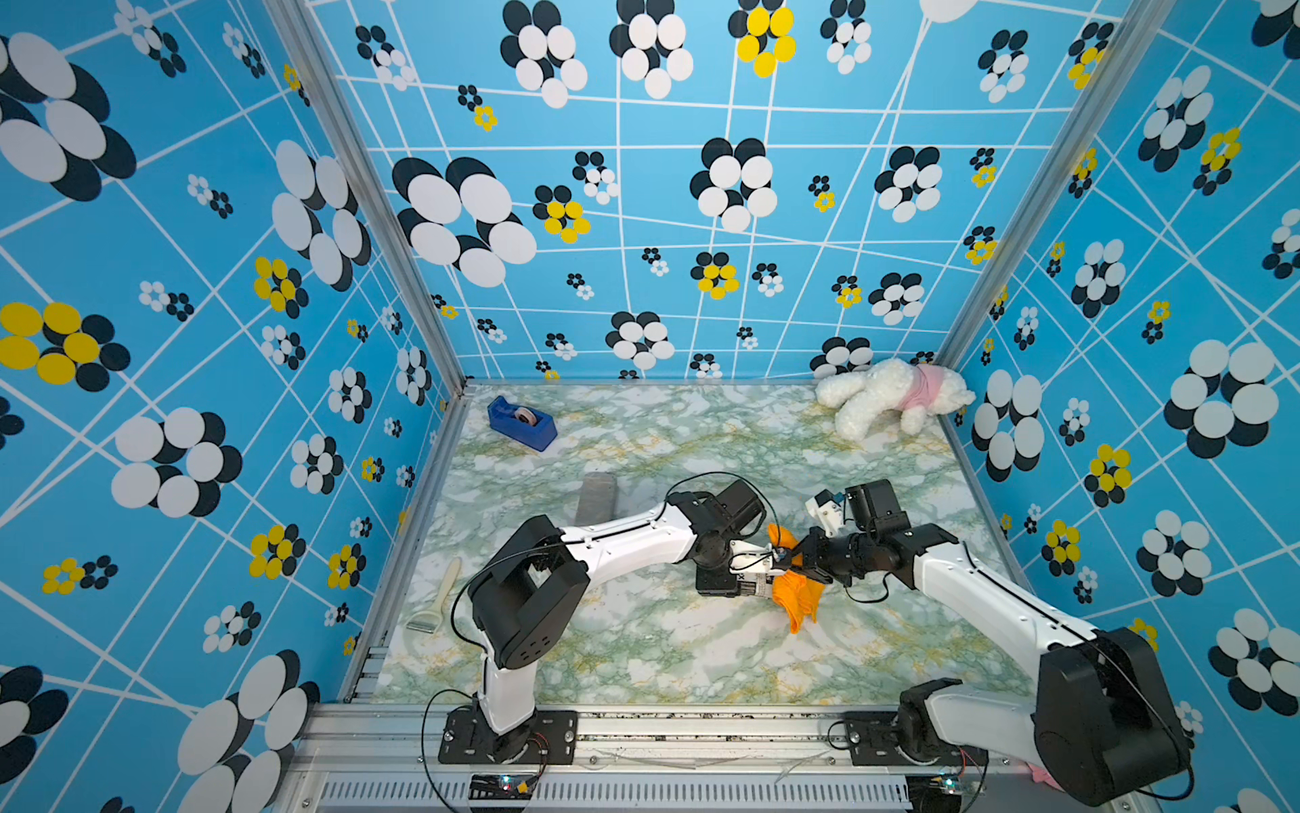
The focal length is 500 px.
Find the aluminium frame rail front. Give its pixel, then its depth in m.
(629, 759), 0.737 m
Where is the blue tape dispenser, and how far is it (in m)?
(536, 431), 1.066 m
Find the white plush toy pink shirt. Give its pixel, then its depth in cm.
(913, 391), 108.1 cm
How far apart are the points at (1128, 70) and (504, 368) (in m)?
1.254
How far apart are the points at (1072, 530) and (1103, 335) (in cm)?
32.8
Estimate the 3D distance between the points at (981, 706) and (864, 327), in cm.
81.0
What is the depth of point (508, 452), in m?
1.095
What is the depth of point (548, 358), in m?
1.211
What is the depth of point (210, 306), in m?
0.598
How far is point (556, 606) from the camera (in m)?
0.461
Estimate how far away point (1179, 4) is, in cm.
67.3
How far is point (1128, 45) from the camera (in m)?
0.711
